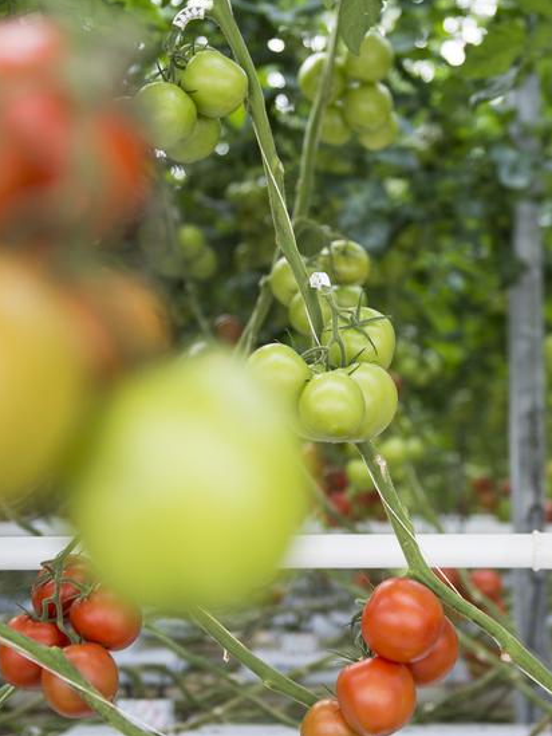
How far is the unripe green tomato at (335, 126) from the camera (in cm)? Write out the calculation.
Opposite edges: (334, 106), (334, 145)
Actual size: about 4.9 cm
Apparent size = 145 - 106 = 39 px
Focal length: about 1030 px
Distance = focal length * actual size / apparent size = 1030 * 4.9 / 39 = 129.4 cm
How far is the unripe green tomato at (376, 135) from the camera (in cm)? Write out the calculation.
Opposite edges: (359, 143), (396, 120)
Actual size: about 5.4 cm
Apparent size = sqrt((396 - 359)^2 + (143 - 120)^2) = 44 px
Distance = focal length * actual size / apparent size = 1030 * 5.4 / 44 = 126.4 cm
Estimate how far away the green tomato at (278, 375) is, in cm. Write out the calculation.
Opposite edges: (250, 353), (300, 396)
Actual size: about 4.6 cm
Apparent size = sqrt((300 - 250)^2 + (396 - 353)^2) = 66 px
Distance = focal length * actual size / apparent size = 1030 * 4.6 / 66 = 71.8 cm
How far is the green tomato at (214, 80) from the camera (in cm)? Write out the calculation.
Opposite edges: (189, 58), (239, 107)
Actual size: about 5.3 cm
Apparent size = sqrt((239 - 189)^2 + (107 - 58)^2) = 70 px
Distance = focal length * actual size / apparent size = 1030 * 5.3 / 70 = 78.0 cm
